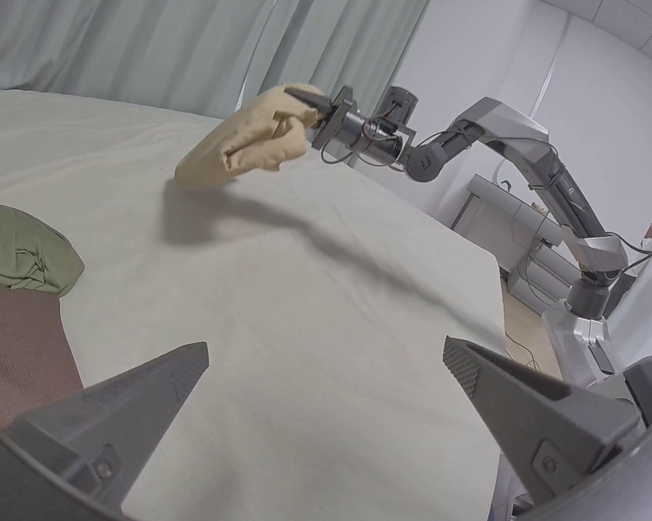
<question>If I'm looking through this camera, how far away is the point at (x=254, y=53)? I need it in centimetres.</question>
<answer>about 100 cm</answer>
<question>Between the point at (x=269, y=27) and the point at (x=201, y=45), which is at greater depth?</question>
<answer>the point at (x=269, y=27)</answer>
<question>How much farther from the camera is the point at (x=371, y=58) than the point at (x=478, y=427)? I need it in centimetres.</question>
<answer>about 123 cm</answer>
